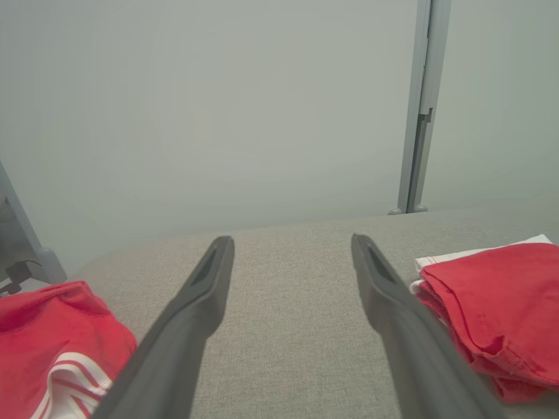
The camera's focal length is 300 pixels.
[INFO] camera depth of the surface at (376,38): 25in
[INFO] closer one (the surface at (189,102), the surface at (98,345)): the surface at (98,345)
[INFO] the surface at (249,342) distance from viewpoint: 11in
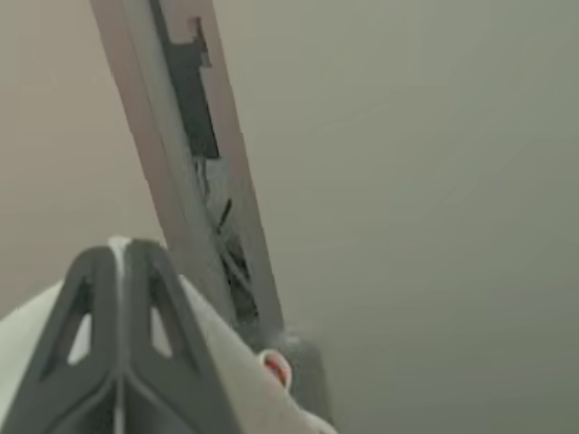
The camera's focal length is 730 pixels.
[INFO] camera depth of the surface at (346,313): 23in
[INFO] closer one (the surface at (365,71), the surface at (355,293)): the surface at (365,71)
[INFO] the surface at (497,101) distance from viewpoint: 20in
